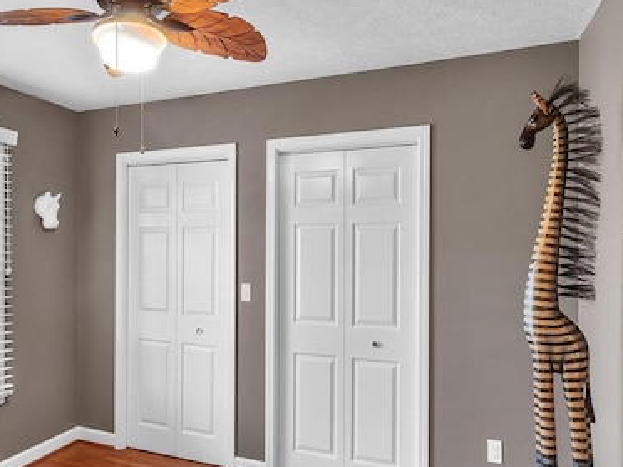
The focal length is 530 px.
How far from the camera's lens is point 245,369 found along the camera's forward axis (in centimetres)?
335

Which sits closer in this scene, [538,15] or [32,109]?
[538,15]

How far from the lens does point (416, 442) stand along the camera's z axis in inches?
120

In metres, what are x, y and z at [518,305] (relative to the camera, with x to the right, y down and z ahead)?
(1.04, 0.37, 2.91)

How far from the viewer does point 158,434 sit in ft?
11.7

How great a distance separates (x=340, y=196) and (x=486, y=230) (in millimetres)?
811

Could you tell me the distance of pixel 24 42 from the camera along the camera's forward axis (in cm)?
246

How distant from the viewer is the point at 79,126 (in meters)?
3.76

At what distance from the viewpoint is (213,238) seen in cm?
347

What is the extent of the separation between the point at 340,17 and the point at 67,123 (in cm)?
229

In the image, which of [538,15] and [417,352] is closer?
[538,15]

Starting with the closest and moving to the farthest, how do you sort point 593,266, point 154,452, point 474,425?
point 593,266 → point 474,425 → point 154,452

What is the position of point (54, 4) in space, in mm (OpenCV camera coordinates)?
(-1060, -948, 2044)

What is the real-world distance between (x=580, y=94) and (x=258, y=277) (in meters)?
2.04

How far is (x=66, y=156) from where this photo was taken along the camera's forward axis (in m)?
3.65

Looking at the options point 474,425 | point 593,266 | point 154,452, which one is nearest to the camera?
point 593,266

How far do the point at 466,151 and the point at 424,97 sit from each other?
1.24ft

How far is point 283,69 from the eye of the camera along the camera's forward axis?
3.05 metres

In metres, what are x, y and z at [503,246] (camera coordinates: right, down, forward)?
(0.98, 0.07, 2.94)

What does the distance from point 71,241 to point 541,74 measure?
317 cm

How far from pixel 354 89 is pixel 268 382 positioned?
1846 mm

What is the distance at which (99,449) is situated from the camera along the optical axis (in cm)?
360
